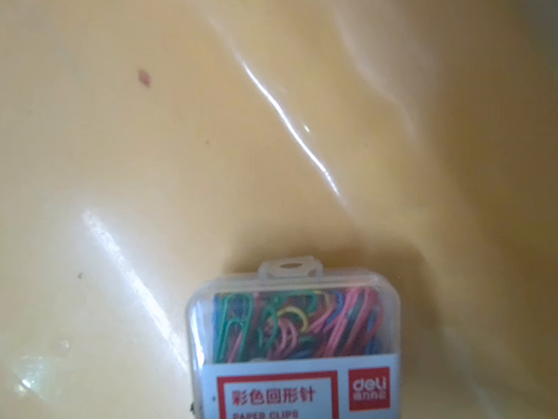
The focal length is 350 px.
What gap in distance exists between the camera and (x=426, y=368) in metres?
0.106

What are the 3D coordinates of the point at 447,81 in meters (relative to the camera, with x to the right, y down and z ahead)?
(0.048, -0.034, 0.102)

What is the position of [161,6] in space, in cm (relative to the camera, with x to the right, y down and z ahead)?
(-3.1, -4.9, 10.0)

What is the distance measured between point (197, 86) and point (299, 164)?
3.4 centimetres

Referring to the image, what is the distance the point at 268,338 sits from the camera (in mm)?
80

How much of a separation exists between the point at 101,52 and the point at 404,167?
8.9 centimetres

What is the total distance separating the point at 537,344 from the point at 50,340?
0.513 feet

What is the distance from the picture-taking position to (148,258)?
0.349ft

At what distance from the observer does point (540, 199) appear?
0.103m

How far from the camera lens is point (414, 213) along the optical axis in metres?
0.102

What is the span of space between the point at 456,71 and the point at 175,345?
0.113m

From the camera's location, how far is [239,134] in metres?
0.102

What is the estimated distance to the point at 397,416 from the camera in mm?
79

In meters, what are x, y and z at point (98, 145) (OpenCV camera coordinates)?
(-0.051, -0.016, 0.104)

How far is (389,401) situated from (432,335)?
0.114ft

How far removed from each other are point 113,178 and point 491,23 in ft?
0.375

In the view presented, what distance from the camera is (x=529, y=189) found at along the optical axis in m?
0.103

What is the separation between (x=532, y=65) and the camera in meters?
0.101
